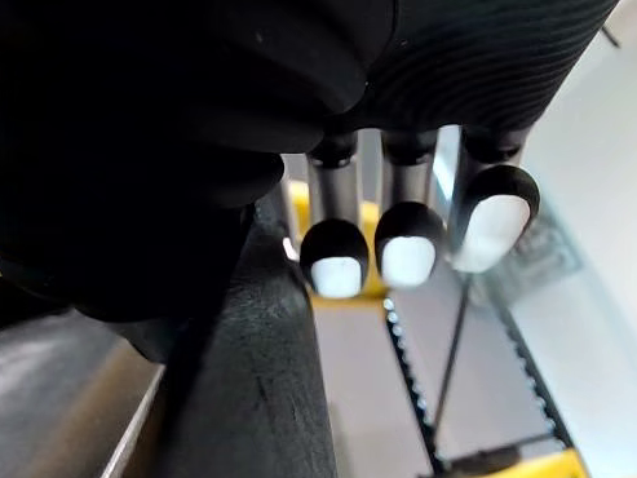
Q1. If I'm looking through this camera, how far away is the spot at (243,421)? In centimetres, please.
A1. 6.5 centimetres, roughly.

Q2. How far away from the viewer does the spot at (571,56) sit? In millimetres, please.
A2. Around 74 millimetres.

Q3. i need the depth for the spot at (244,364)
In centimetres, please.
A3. Estimated at 7.1 centimetres.

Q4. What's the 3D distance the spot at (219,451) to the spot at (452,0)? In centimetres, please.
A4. Approximately 8.0 centimetres.

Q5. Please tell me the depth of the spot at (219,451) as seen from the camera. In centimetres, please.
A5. Somewhere near 6.0 centimetres.

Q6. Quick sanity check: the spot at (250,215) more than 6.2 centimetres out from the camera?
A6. Yes.

